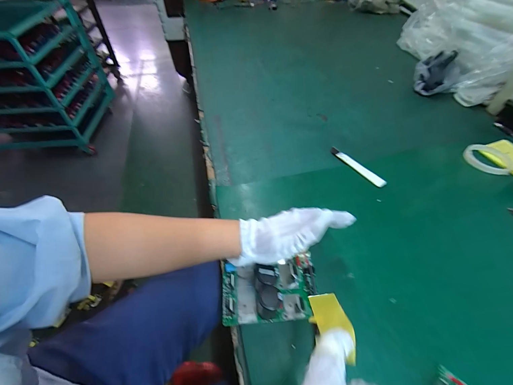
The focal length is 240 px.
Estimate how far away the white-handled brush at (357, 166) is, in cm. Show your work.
Opposite edges: (330, 149), (384, 186)
Actual span across the line of sight ≈ 14.3 cm
Apparent span = √((384 − 330)² + (186 − 149)²) = 65 px
Distance = focal length × actual span ÷ apparent span = 240 × 14.3 ÷ 65 = 52.8 cm
